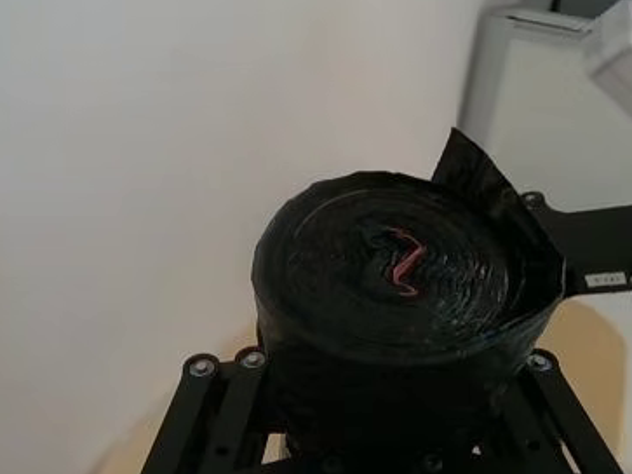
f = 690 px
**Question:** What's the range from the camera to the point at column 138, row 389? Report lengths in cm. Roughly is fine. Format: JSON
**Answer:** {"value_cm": 37}

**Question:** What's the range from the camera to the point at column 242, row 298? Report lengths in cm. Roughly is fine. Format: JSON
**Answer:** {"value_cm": 46}

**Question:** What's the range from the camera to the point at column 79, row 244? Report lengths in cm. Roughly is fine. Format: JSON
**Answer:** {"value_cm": 29}

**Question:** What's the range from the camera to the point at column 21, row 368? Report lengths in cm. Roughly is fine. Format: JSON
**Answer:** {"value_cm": 28}

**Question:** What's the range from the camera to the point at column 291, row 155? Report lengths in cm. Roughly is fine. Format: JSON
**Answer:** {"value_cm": 46}

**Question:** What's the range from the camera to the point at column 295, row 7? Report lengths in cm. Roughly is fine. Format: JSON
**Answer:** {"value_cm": 40}

